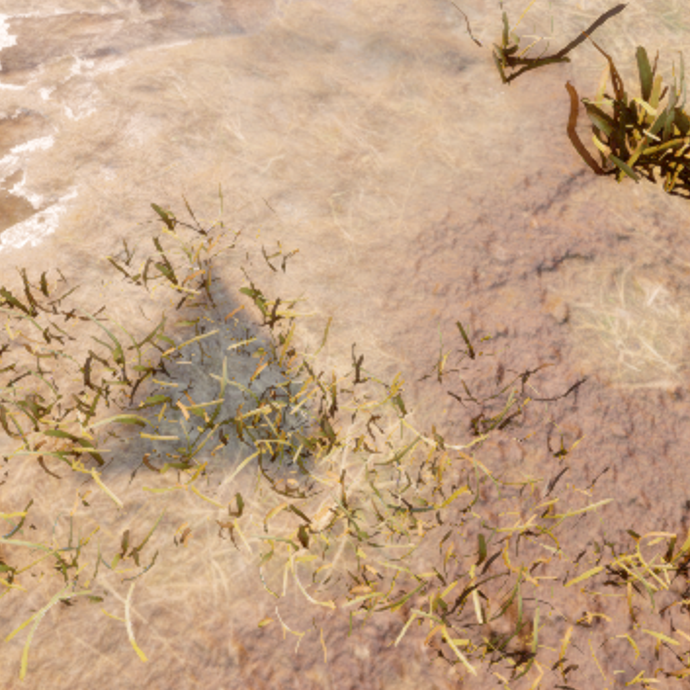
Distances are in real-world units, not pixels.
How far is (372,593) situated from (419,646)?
1.34 feet

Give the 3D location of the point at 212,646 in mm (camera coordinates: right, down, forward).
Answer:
(-634, 1439, 3209)

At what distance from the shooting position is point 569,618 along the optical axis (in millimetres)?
3397

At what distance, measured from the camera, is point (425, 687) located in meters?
3.20

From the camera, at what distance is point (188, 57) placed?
15.9 ft

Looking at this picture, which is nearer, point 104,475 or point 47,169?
point 104,475

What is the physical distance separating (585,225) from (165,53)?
3550mm

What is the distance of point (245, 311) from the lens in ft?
13.0

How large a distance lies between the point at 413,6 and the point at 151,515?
484cm

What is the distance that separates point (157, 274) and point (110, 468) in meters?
1.22

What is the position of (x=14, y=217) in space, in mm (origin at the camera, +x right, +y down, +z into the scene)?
(-2113, -833, 4075)

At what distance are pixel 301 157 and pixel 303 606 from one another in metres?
3.03

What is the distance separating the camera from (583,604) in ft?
11.3

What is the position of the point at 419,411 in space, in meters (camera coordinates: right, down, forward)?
(0.45, 0.39, 3.80)

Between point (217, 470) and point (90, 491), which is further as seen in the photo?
point (217, 470)

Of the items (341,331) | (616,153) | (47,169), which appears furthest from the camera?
(616,153)

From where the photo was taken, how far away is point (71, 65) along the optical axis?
471 centimetres

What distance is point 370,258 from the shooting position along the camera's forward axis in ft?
14.0

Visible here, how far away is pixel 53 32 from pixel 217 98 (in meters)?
1.44

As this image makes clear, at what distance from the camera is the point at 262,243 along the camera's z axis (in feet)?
13.9

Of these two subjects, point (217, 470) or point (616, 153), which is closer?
point (217, 470)

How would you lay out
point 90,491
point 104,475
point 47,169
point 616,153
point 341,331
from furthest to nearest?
point 616,153 > point 47,169 > point 341,331 > point 104,475 > point 90,491

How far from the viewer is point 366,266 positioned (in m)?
4.23
